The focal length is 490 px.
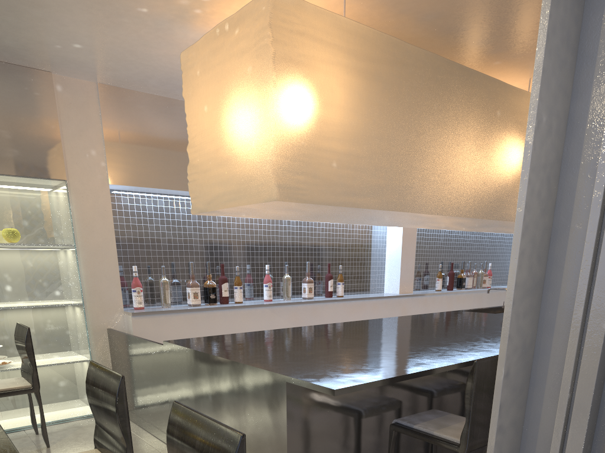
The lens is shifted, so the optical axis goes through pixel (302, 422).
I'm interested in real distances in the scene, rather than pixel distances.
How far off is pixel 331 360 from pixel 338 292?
1605mm

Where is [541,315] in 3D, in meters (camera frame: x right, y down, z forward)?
(0.30, -0.13, 0.62)

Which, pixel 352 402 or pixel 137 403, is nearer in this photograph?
pixel 352 402

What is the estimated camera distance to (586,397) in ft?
1.73

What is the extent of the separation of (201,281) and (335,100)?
49.5 inches

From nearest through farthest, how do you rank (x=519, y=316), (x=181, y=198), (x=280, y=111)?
(x=519, y=316) < (x=280, y=111) < (x=181, y=198)

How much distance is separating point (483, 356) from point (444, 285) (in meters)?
2.40

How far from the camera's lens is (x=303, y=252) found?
264 centimetres

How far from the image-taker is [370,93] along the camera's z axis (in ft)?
4.12

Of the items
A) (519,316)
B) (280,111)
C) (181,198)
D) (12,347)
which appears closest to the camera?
(519,316)

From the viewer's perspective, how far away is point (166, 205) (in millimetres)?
2126

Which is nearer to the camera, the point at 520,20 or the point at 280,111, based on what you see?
the point at 280,111

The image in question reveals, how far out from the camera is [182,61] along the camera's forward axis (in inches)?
53.0

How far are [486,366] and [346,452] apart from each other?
15.9 inches

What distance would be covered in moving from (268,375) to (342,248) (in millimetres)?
1927

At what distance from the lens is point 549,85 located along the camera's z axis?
514 millimetres

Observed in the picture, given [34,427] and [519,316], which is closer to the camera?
[519,316]

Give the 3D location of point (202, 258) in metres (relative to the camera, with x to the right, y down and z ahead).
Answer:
(-0.47, -0.77, 2.29)

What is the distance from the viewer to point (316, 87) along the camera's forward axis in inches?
45.3

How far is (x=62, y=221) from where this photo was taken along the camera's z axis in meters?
1.77

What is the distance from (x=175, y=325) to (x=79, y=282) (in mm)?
393

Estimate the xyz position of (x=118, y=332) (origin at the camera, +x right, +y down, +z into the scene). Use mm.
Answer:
(-710, -343, 1876)

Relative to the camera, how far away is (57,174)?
68.1 inches
